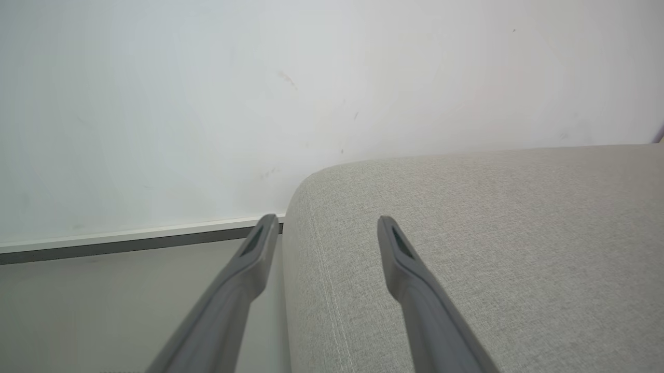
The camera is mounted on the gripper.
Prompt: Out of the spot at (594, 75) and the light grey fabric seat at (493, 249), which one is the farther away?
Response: the spot at (594, 75)

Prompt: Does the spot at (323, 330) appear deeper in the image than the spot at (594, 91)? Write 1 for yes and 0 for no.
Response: 0

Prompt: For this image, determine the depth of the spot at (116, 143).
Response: approximately 52.6 centimetres

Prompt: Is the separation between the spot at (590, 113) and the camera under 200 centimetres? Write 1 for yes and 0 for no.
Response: 1

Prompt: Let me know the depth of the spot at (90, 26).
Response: approximately 40.9 centimetres

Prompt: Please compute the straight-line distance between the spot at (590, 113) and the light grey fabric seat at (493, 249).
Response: approximately 86.3 centimetres

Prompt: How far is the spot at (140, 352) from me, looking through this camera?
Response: approximately 47.6 centimetres

